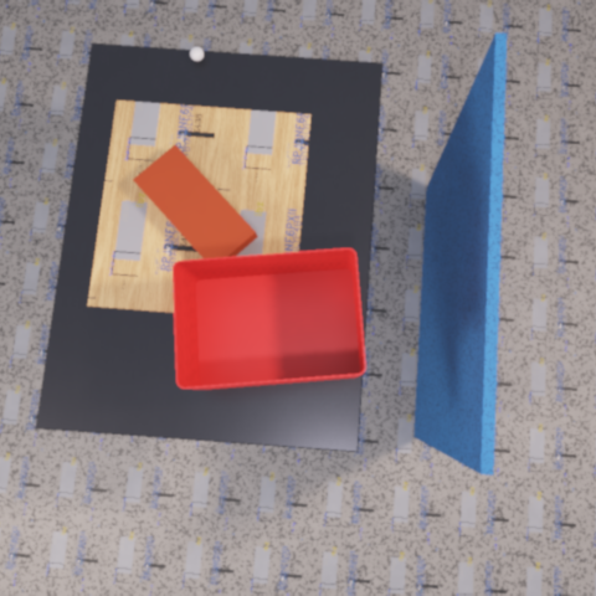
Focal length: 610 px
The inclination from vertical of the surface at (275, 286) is 90°.
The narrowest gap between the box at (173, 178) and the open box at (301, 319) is 0.8 centimeters.
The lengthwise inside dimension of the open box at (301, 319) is 28.2 centimeters.
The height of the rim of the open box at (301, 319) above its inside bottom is 15.1 centimeters.
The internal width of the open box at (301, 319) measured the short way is 19.3 centimeters.
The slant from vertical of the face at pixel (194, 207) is 90°.
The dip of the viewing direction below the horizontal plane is 80°.
